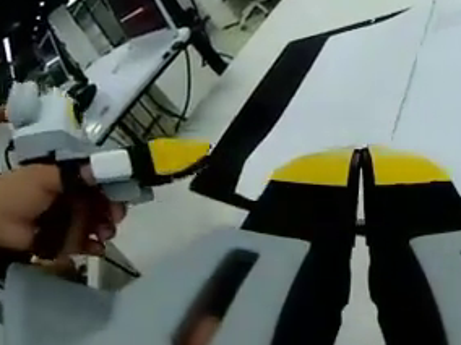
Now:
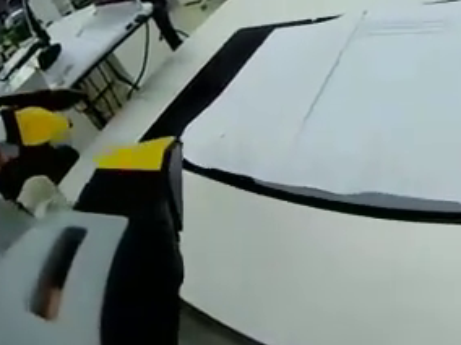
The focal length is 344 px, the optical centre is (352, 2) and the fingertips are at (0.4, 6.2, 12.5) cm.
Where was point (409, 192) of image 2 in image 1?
out of view
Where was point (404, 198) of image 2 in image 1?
out of view
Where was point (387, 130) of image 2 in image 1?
out of view
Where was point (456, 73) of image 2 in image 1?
out of view
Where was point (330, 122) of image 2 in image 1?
[426, 133]
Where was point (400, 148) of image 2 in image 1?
out of view
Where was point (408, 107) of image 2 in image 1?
out of view
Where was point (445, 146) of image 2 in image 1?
out of view
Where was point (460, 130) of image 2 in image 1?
out of view
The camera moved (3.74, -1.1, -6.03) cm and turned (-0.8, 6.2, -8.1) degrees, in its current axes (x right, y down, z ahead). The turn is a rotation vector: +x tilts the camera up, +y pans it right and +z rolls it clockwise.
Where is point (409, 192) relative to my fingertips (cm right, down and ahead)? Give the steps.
In image 1: out of view, so can't triangulate
Depth ~ 23.0 cm
Right of the camera ~ 4.3 cm
Down from the camera ~ 14.5 cm
Offset = (right, down, depth) - fingertips = (4.3, 14.5, 23.0) - (0.4, 6.2, 12.5) = (3.9, 8.3, 10.5) cm
Between the fingers? no
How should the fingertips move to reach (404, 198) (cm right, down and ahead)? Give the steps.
In image 1: out of view, so can't triangulate
Depth ~ 22.8 cm
Right of the camera ~ 4.0 cm
Down from the camera ~ 14.9 cm
Offset = (right, down, depth) - fingertips = (4.0, 14.9, 22.8) - (0.4, 6.2, 12.5) = (3.6, 8.7, 10.3) cm
Between the fingers? no
